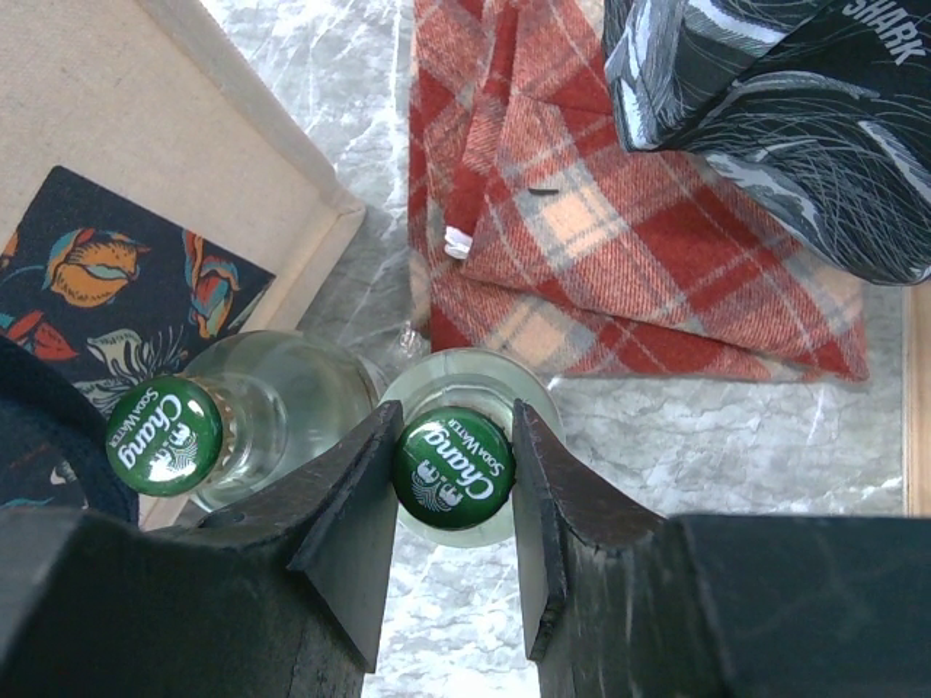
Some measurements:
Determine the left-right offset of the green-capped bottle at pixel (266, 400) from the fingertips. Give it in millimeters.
50mm to the left or so.
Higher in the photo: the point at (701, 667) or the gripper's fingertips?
The gripper's fingertips are higher in the photo.
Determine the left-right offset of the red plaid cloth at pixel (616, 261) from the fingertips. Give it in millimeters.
68mm to the right or so.
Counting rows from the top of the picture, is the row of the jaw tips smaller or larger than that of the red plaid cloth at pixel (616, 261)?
The row number is larger for the jaw tips.
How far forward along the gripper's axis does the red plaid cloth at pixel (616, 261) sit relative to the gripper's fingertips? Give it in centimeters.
Estimated 12cm.
